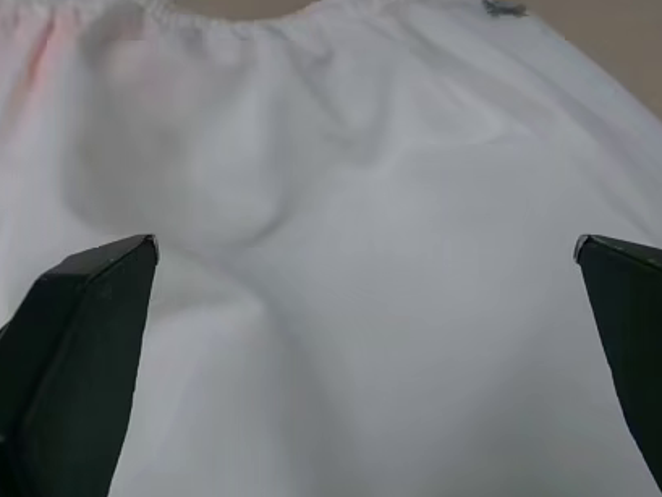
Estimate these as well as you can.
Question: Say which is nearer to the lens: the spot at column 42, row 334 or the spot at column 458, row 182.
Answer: The spot at column 42, row 334.

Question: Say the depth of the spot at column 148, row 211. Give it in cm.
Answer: Around 21.4 centimeters.

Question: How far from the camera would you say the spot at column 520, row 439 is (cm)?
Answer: Around 16.0 centimeters.

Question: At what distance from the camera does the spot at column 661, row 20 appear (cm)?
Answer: Around 25.6 centimeters.

